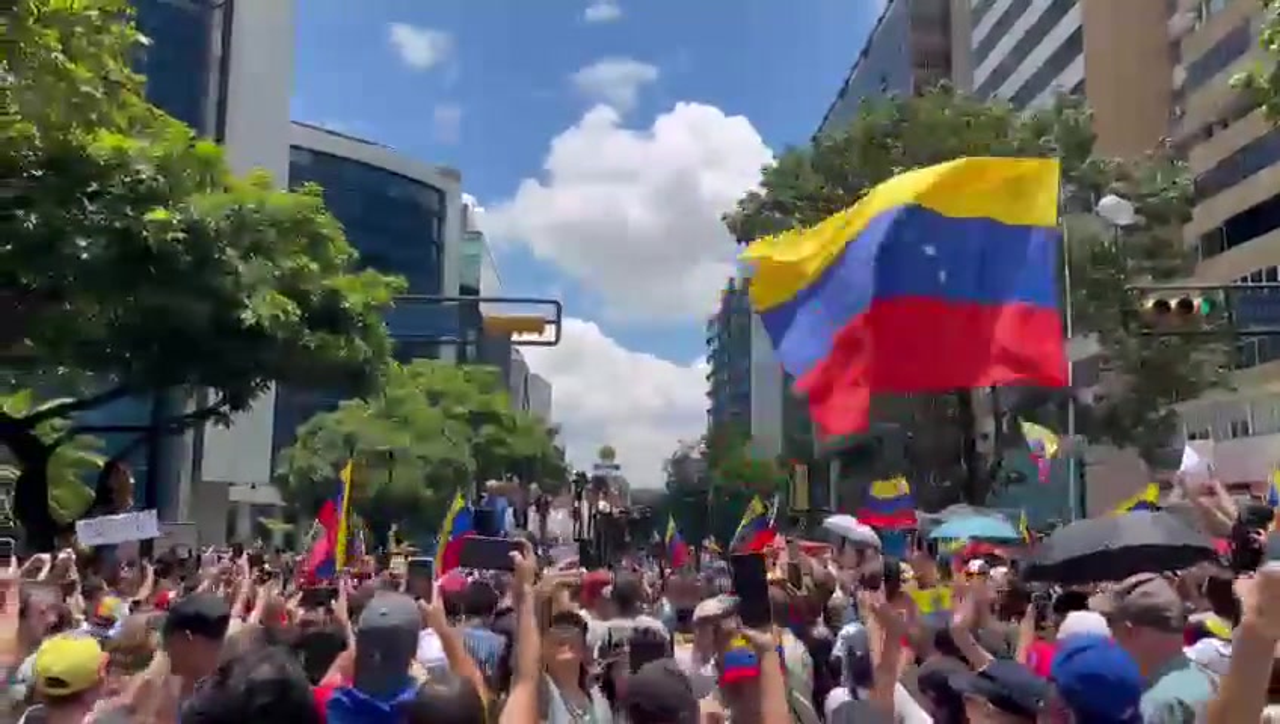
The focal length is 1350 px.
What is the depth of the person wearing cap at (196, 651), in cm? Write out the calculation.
Edge pixels: (211, 592), (182, 697)
Real size ≈ 36.7 cm
Apparent size = sqrt((211 - 182)^2 + (697 - 592)^2) = 109 px
Depth = focal length * real size / apparent size = 1350 * 36.7 / 109 = 454.5 cm
